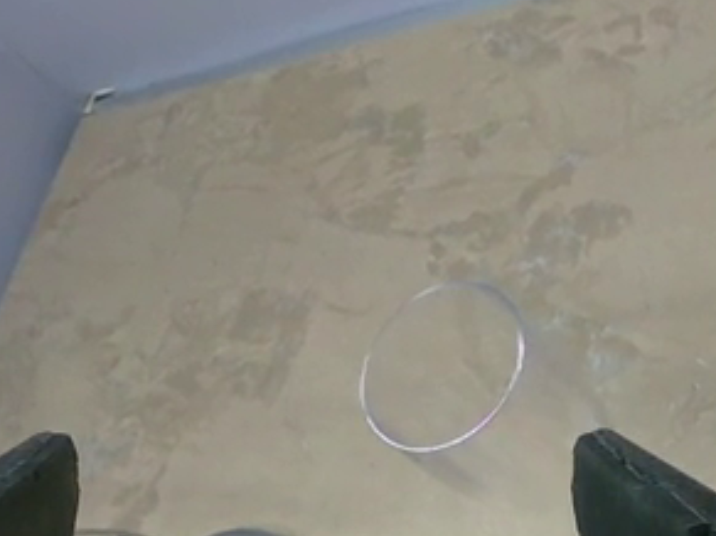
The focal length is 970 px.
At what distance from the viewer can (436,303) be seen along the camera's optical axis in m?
0.57

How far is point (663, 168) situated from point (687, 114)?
0.114ft

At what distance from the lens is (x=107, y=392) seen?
719 mm

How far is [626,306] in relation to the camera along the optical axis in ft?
1.63

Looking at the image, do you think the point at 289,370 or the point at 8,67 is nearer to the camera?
the point at 289,370

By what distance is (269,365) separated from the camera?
62.9cm

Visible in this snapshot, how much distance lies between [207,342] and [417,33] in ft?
0.88

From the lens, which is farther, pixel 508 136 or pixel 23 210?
pixel 23 210

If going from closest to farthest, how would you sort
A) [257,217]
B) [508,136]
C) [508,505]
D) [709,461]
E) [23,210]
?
1. [709,461]
2. [508,505]
3. [508,136]
4. [257,217]
5. [23,210]

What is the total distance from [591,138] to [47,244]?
1.734 feet

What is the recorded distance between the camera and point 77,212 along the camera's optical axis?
0.88 meters

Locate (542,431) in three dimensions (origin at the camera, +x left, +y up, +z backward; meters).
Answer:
(-0.093, -0.083, -0.487)

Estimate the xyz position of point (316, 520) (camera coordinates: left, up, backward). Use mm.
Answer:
(24, -144, -542)

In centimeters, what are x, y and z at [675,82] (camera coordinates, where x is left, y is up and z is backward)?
(-17.7, 10.3, -55.3)

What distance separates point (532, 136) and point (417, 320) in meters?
0.13

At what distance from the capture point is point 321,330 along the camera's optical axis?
0.62 metres

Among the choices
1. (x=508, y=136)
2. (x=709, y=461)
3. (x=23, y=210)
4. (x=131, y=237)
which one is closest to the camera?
(x=709, y=461)

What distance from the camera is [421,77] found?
0.69 meters

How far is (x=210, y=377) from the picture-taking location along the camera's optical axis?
65.7cm

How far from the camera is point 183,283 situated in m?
0.73

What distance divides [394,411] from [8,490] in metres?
0.44

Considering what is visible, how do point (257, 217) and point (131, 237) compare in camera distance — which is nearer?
point (257, 217)

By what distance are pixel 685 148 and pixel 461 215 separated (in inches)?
5.36
